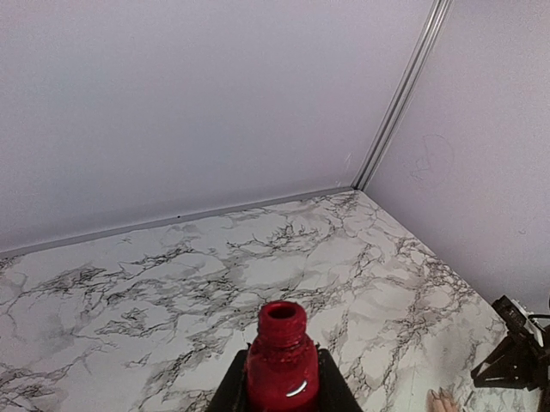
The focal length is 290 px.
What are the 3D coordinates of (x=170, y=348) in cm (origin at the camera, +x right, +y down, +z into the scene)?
(-13.0, 16.2, 30.1)

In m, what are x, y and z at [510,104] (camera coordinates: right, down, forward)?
(0.527, -0.246, 0.491)

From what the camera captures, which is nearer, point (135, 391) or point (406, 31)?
point (135, 391)

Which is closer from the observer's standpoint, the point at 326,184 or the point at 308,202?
the point at 308,202

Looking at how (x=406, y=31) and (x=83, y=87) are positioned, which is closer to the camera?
(x=83, y=87)

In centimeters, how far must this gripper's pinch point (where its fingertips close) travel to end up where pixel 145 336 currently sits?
28.2

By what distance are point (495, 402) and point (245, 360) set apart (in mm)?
539

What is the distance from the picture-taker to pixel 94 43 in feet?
0.85

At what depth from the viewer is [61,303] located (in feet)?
0.94

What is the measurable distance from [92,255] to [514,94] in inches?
34.77

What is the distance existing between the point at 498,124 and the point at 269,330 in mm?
725

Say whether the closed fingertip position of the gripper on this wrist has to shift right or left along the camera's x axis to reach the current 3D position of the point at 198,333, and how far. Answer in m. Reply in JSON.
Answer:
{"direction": "left", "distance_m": 0.103}

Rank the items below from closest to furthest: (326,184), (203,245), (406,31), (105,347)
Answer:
1. (105,347)
2. (203,245)
3. (406,31)
4. (326,184)

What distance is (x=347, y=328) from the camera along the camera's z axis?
40.5cm

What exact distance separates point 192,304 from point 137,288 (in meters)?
0.08

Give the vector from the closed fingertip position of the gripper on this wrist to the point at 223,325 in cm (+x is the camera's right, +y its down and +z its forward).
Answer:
(-7.5, 9.5, 25.9)

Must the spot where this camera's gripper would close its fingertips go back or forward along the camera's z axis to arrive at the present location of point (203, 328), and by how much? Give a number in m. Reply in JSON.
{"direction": "forward", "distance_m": 0.246}

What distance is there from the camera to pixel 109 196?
0.40m

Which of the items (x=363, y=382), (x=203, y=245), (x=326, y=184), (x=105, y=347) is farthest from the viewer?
(x=326, y=184)

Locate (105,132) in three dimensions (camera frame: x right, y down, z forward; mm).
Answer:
(-242, -109, 341)

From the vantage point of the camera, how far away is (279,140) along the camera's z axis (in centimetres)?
55.9

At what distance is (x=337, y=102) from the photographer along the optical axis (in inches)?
23.05

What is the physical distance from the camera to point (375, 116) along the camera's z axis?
0.70 metres

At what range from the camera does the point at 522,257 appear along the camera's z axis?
521mm

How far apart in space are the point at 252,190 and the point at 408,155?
0.44 metres

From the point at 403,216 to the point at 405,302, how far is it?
0.34 m

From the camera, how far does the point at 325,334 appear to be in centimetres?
38.5
